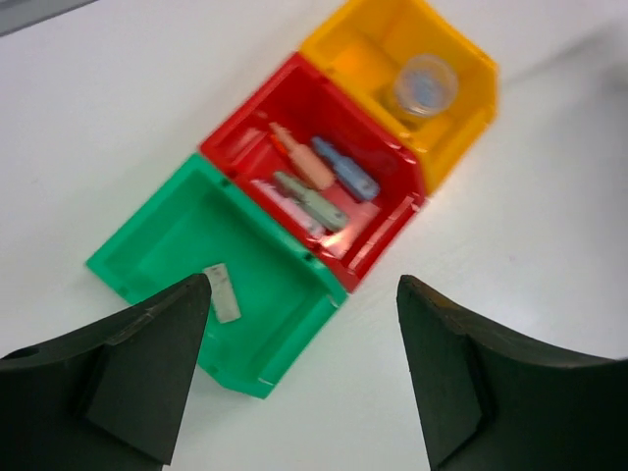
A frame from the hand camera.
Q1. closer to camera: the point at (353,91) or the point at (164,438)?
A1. the point at (164,438)

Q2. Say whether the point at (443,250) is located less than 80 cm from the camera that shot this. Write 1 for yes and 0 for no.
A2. 1

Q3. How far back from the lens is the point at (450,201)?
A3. approx. 40.5 cm

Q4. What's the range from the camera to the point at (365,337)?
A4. approx. 38.0 cm

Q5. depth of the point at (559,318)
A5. approx. 41.0 cm

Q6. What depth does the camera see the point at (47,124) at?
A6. approx. 35.8 cm

